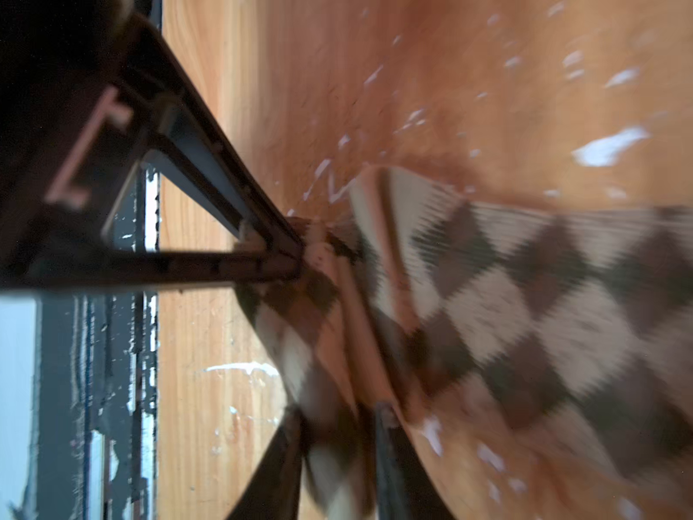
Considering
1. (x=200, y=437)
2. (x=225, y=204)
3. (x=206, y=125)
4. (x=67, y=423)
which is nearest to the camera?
(x=206, y=125)

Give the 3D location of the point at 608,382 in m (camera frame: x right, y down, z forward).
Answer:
(0.090, 0.039, 0.104)

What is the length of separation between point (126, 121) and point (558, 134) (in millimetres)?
144

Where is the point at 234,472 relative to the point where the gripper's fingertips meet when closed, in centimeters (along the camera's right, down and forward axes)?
(-5.7, 5.9, 6.2)

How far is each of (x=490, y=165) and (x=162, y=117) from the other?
0.389ft

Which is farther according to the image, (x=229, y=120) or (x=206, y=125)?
(x=229, y=120)

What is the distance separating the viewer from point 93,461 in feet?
0.648

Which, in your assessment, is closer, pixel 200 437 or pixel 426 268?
pixel 426 268

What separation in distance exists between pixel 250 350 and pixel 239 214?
78mm

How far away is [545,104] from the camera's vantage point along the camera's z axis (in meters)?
0.117

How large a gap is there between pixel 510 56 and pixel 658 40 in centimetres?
4.7

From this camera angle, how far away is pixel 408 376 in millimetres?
125

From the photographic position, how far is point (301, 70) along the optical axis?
0.500 feet

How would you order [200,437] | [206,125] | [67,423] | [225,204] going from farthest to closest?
[67,423], [200,437], [225,204], [206,125]

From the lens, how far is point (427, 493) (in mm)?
62

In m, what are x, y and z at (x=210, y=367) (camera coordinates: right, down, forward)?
(-0.077, 0.057, 0.165)

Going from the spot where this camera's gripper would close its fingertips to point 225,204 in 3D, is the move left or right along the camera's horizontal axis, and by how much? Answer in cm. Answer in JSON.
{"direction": "left", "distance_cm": 4.2}

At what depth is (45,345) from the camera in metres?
0.215

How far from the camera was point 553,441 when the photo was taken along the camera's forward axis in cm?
11.3

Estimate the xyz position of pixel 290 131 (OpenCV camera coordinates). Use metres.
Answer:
(-0.030, -0.065, 0.153)

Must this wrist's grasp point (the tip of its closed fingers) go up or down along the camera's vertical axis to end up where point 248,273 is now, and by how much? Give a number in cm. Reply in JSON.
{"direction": "up", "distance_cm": 4.4}

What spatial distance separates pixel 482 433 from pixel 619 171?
107 millimetres

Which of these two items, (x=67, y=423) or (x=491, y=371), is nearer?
(x=491, y=371)

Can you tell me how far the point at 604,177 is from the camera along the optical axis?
0.362 ft

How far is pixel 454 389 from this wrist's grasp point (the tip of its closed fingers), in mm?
55

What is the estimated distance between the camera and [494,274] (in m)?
0.115

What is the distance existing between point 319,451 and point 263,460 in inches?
0.78
